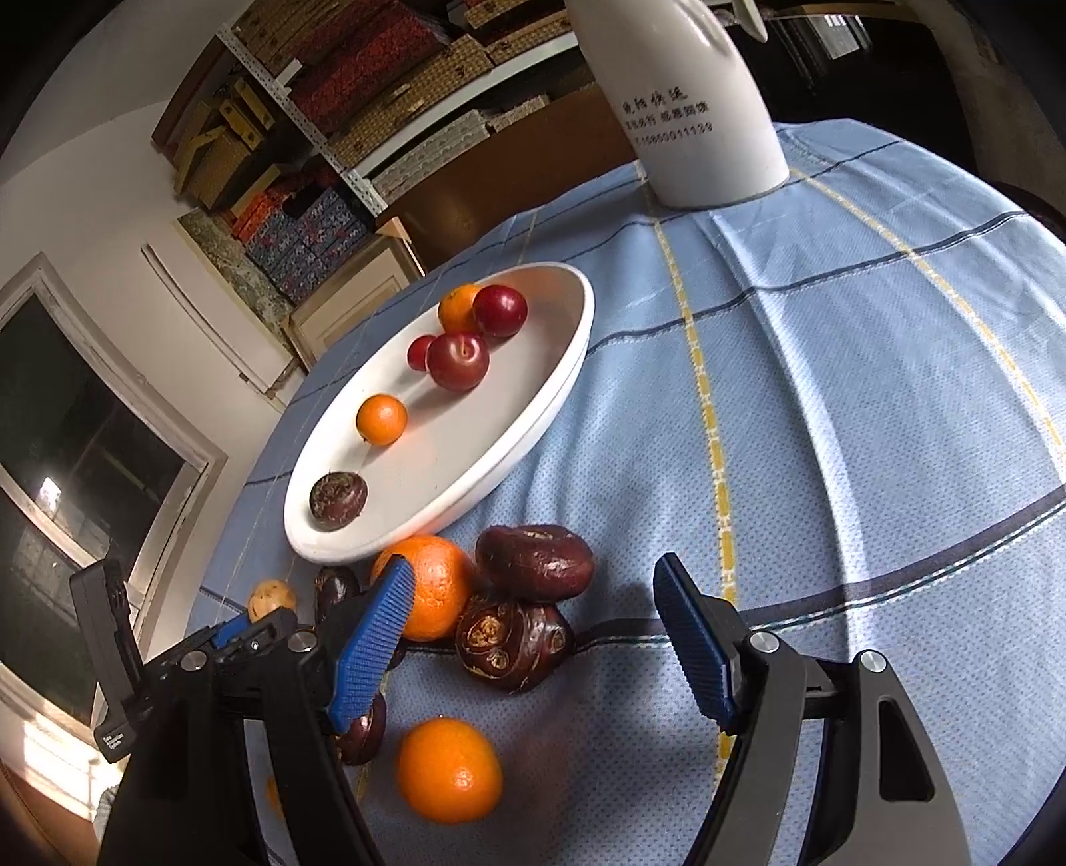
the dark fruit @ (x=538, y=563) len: 1.6 inches
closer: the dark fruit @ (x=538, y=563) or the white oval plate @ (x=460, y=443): the dark fruit
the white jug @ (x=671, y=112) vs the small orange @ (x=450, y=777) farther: the white jug
